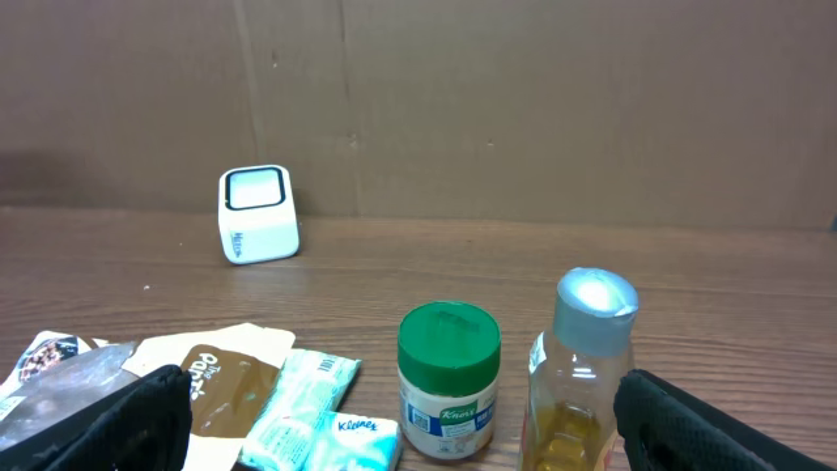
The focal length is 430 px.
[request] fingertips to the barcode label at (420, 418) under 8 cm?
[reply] no
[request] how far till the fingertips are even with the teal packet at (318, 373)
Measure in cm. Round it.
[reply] About 17 cm, forward only.
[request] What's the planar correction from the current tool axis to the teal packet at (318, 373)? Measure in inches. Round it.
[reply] Move the gripper 3 in left and 6 in down.
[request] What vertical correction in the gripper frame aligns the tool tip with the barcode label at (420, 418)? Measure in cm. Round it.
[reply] Move 14 cm down.
